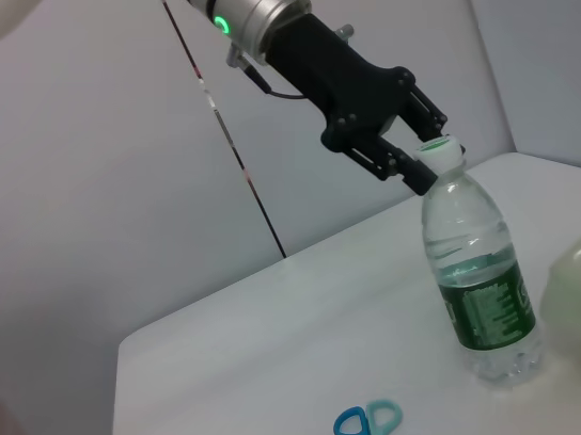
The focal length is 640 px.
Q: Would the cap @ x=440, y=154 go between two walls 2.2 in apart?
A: Yep
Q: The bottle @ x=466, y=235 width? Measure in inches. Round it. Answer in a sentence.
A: To fit around the bottle @ x=466, y=235, the fingers should spread 2 in.
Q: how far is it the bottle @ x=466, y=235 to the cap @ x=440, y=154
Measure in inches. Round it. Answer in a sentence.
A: Going straight from the bottle @ x=466, y=235 to the cap @ x=440, y=154 covers 2 in.
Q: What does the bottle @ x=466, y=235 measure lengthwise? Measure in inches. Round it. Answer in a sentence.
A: The longest side of the bottle @ x=466, y=235 is approximately 7 in.
